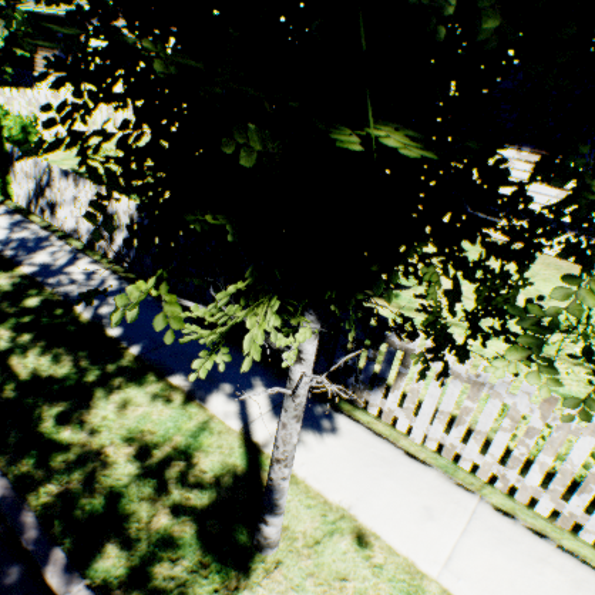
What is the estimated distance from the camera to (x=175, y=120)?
8.61 feet

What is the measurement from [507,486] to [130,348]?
459 cm

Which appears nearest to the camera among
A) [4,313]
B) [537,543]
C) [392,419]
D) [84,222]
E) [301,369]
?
[301,369]

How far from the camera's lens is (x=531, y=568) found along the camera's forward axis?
12.8 feet

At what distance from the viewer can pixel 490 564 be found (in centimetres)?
385

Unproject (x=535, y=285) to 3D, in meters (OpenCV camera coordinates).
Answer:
(5.43, -0.24, 10.88)

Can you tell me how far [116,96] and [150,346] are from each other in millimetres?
4182

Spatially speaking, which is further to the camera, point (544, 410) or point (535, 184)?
point (535, 184)

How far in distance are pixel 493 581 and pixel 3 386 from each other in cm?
506

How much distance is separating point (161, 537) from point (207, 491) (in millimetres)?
574

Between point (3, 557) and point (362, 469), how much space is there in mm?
3190

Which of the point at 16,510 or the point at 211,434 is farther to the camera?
the point at 211,434

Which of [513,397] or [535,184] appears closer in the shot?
[513,397]

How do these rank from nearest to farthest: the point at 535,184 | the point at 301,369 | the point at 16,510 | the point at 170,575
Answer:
the point at 301,369, the point at 170,575, the point at 16,510, the point at 535,184

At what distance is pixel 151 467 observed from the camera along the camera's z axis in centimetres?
407

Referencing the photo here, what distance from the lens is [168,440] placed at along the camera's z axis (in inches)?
174

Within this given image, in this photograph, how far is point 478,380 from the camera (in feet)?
14.9

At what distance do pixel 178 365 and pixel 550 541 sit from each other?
4.27 metres

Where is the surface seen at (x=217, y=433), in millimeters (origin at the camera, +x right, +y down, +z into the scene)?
(-851, 1425, 4625)

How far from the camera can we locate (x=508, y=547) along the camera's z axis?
13.3ft

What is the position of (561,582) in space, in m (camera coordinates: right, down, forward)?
(2.19, 2.39, 3.82)

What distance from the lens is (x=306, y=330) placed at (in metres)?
2.69

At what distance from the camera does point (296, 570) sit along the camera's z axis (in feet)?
11.3
